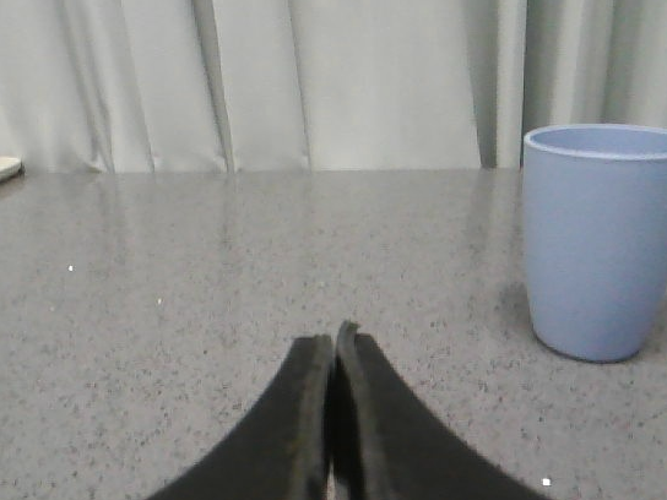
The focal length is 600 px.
depth of the surface at <135, 364>:
0.313 m
direct distance the surface at <373, 466>–the surface at <232, 136>:
0.631 m
the surface at <634, 333> to the surface at <477, 166> dist:
0.414 m
the surface at <232, 136> depth estimate:
0.674 m
closer: the surface at <477, 166> or the surface at <634, 333>:
the surface at <634, 333>
the surface at <473, 177> depth from viewpoint:
0.642 m
the surface at <285, 446> z distance from camera:
0.077 m
